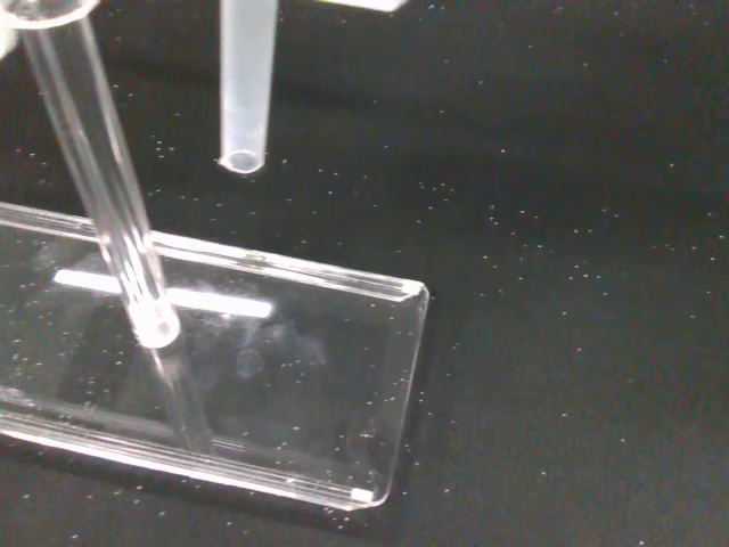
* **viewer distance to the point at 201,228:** 12.2 inches
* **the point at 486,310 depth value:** 11.4 inches
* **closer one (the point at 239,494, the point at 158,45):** The point at 239,494
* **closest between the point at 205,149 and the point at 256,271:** The point at 256,271
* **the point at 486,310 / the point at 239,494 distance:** 4.8 inches
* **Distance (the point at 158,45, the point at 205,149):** 3.7 inches
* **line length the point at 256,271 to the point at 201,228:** 1.5 inches
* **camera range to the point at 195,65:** 15.2 inches
